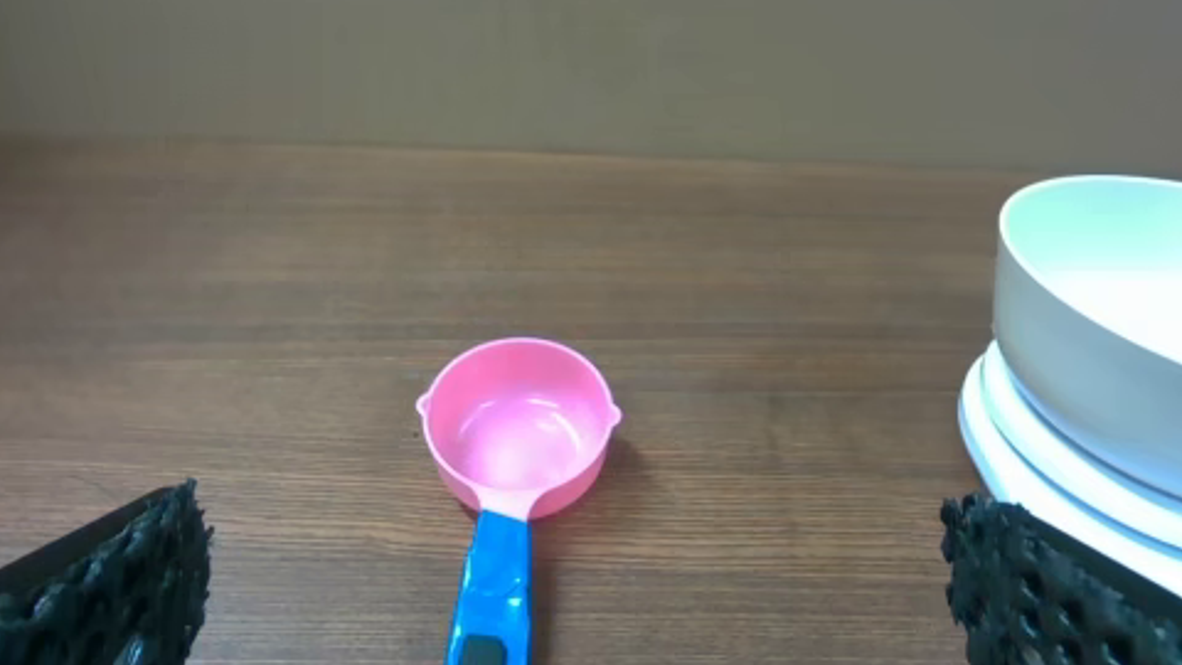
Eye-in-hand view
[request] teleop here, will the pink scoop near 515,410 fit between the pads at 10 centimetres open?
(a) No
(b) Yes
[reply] b
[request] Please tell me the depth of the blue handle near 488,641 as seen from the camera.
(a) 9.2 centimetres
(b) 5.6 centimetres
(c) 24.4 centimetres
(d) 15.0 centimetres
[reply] c
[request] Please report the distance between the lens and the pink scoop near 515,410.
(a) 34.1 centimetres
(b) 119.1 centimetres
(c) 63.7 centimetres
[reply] a
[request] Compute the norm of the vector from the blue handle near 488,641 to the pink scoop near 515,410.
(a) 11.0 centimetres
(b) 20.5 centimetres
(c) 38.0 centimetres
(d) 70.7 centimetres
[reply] a
